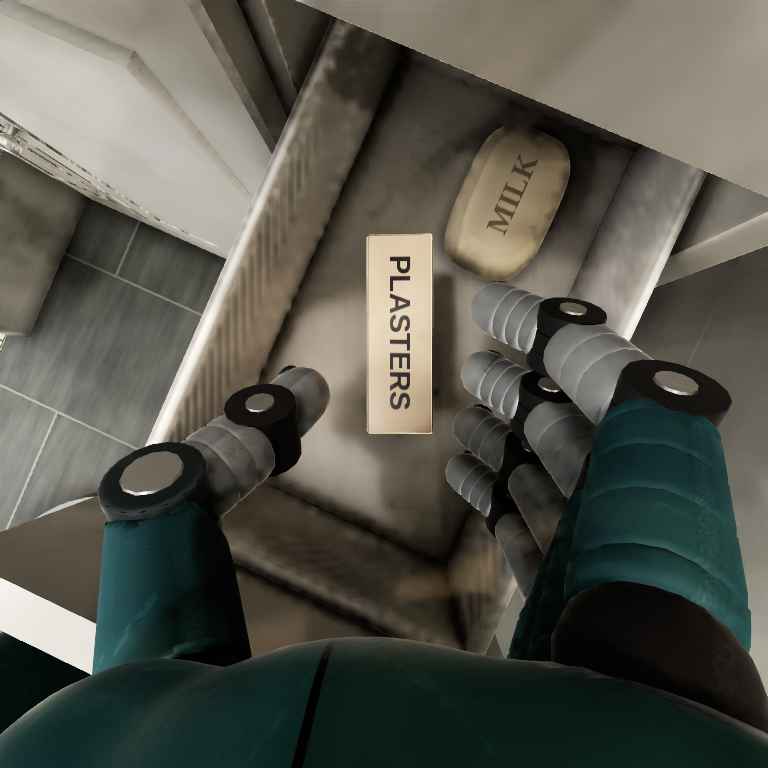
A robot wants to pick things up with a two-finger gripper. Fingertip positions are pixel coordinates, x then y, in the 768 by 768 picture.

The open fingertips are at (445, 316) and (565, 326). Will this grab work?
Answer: No

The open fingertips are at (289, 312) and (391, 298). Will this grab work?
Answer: No

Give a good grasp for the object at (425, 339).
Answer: [[347, 341], [451, 341]]

